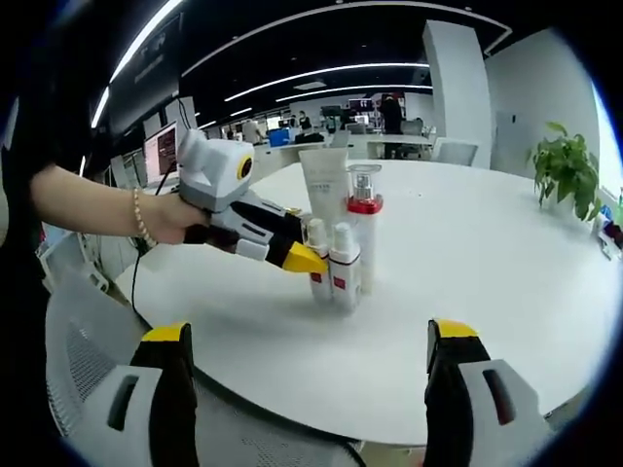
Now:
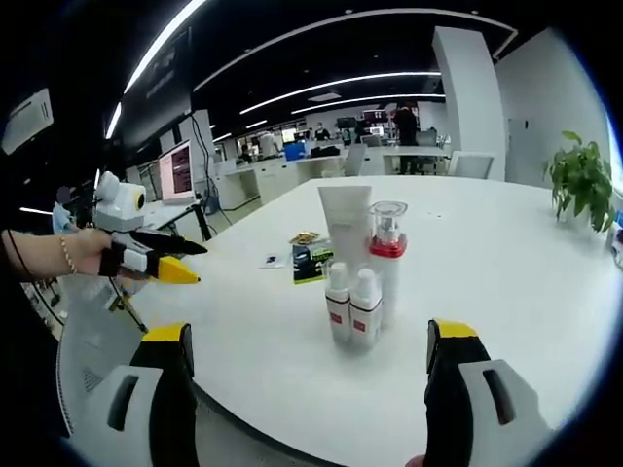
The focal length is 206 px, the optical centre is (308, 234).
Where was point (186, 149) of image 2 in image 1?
[172, 131]
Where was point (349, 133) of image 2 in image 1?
[334, 121]
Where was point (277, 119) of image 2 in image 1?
[262, 107]
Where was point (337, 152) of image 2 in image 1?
[321, 139]
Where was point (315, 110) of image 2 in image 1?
[300, 98]
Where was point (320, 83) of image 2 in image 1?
[307, 71]
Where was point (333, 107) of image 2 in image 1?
[318, 95]
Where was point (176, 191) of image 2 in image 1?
[161, 172]
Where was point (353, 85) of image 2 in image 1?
[340, 74]
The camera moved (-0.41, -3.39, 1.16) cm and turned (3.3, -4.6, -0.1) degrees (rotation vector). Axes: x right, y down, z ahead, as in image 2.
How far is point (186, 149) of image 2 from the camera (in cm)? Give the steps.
Same point in image 1: (172, 131)
Lens distortion: too large to triangulate
Estimated depth ≈ 62.2 cm
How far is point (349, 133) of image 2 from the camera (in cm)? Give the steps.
Same point in image 1: (334, 121)
Lens distortion: too large to triangulate
Estimated depth ≈ 477.0 cm
